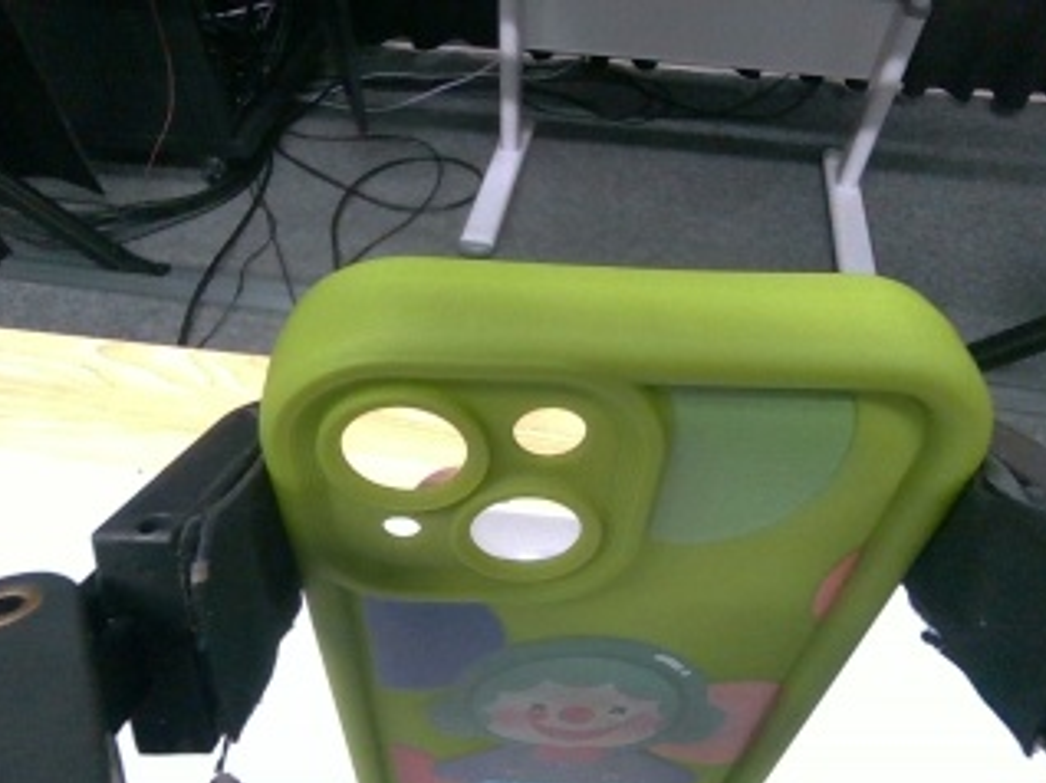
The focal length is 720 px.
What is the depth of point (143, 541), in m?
0.06
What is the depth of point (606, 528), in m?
0.08
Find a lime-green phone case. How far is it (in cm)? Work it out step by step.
Pixel: (600, 583)
Edge pixels: (287, 524), (935, 524)
Size in the image = 935 − 287 = 648 px
Actual size ≈ 7.2 cm
Depth = focal length × actual size / size in the image = 720 × 7.2 / 648 = 8.0 cm
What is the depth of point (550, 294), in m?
0.07
